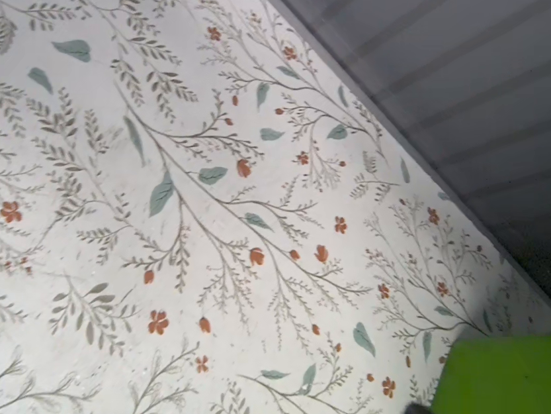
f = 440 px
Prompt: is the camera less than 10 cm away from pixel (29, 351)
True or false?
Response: False

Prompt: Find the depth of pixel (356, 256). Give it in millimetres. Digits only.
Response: 464

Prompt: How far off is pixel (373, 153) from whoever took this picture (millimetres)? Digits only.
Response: 520

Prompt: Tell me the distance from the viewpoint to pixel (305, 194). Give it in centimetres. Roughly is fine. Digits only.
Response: 44

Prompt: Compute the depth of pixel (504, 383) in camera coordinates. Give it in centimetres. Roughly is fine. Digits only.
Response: 44

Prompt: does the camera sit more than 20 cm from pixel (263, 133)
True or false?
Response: True

